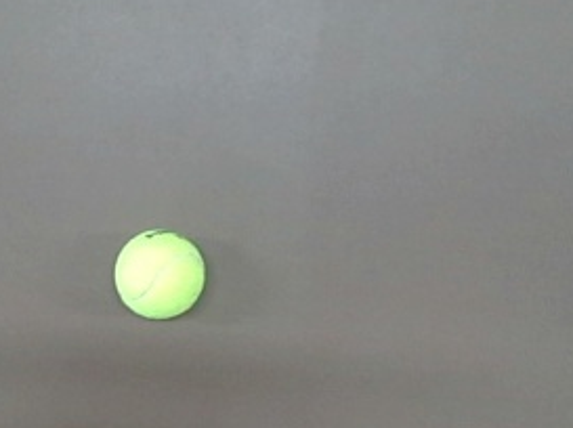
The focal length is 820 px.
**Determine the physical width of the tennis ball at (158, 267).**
6.7 centimeters

